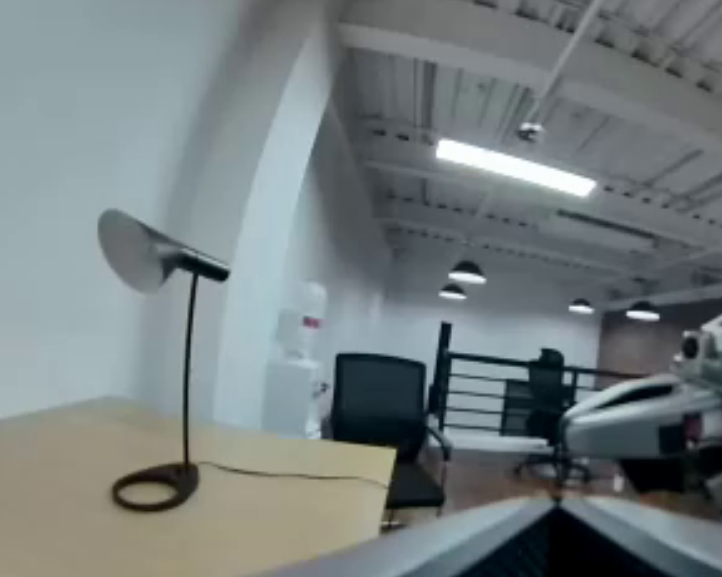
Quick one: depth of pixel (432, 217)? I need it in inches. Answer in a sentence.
The range from the camera to pixel (432, 217) is 181.4 in.
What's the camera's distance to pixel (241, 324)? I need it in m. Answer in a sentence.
The distance from the camera to pixel (241, 324) is 1.687 m.
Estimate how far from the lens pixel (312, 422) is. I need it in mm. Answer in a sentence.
The distance from the camera to pixel (312, 422) is 2134 mm.
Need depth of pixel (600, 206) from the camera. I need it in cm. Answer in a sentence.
The depth of pixel (600, 206) is 322.5 cm.
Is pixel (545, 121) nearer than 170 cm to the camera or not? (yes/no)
no
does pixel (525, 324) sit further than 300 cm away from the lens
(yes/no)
yes
